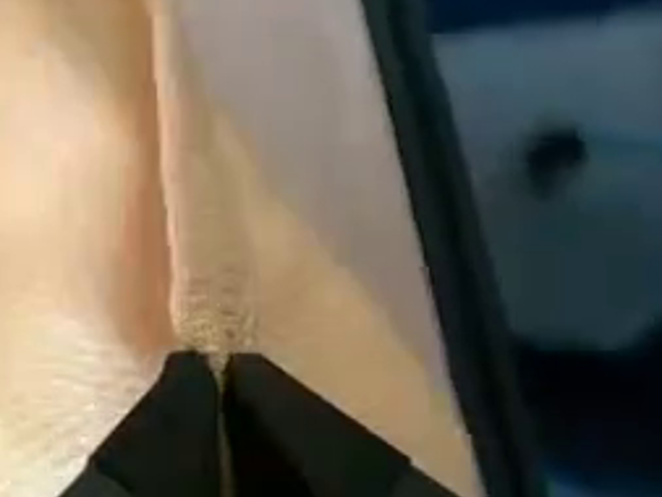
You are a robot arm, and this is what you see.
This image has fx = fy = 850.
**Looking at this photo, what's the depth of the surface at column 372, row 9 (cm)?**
28.5 centimetres

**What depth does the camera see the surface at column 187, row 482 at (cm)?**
7.0 centimetres

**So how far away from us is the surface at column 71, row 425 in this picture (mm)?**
168 millimetres

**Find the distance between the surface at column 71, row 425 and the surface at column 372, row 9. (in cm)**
17.6 centimetres

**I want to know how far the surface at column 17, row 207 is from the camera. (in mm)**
178 millimetres

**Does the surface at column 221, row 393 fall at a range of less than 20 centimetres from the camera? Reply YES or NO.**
YES

